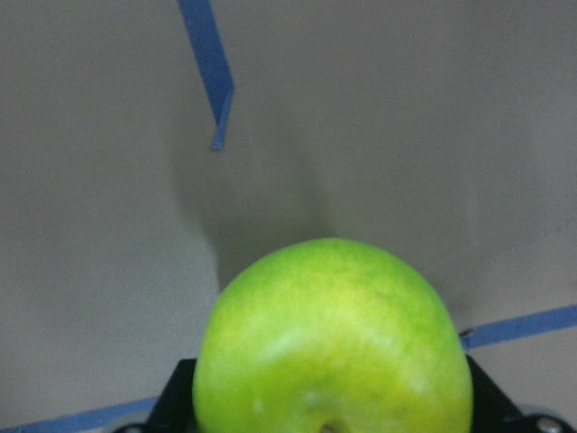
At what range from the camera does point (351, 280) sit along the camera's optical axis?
0.391 ft

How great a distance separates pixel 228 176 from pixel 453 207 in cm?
8.2

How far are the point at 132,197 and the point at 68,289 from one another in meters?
0.049

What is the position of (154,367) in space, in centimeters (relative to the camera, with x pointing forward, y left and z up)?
(17.8, 5.8, -6.4)

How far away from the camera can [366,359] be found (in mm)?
110

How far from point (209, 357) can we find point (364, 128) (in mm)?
90

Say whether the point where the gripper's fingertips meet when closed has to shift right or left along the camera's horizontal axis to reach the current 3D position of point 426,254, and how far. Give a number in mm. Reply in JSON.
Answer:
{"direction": "right", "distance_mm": 39}

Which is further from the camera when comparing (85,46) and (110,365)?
(110,365)

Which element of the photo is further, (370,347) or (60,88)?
(60,88)

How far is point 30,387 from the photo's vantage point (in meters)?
0.184

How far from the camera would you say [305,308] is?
115 mm

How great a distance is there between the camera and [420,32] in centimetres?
13.5

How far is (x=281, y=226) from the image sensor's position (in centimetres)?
15.7

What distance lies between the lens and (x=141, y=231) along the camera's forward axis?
0.160 meters

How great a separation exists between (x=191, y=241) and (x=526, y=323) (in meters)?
0.134

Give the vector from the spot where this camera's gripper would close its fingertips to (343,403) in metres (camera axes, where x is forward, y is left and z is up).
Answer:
(-0.050, -0.002, 0.008)

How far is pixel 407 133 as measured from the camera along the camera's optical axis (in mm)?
145

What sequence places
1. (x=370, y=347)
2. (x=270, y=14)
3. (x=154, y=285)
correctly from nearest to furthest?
(x=370, y=347), (x=270, y=14), (x=154, y=285)

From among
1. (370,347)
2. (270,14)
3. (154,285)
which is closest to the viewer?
(370,347)

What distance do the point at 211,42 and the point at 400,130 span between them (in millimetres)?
70

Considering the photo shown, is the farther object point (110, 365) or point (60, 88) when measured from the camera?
point (110, 365)

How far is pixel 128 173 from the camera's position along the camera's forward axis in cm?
15.3

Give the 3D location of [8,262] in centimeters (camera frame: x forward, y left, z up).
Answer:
(16.6, 11.2, -1.8)

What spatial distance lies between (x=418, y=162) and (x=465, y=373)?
70 mm

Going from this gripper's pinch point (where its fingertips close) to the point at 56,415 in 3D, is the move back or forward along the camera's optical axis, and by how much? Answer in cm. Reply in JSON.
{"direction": "forward", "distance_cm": 2.8}

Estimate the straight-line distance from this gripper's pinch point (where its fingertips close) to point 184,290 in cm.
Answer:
6.1

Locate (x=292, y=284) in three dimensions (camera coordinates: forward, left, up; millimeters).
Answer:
(119, -1, -19)
